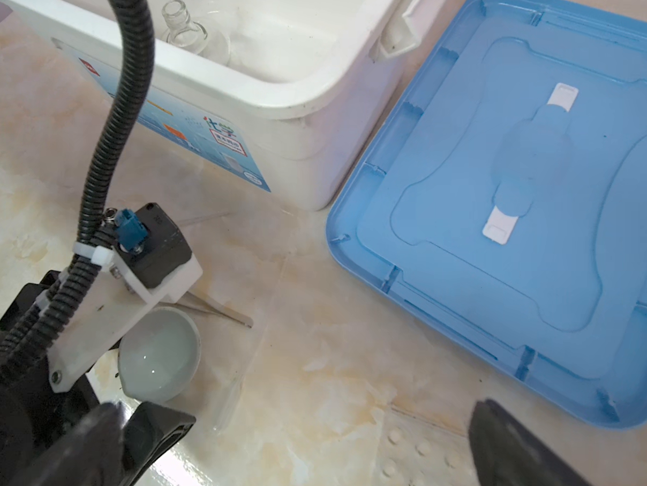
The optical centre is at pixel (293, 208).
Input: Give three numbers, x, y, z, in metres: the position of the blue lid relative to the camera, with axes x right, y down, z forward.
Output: (0.189, -0.004, 0.292)
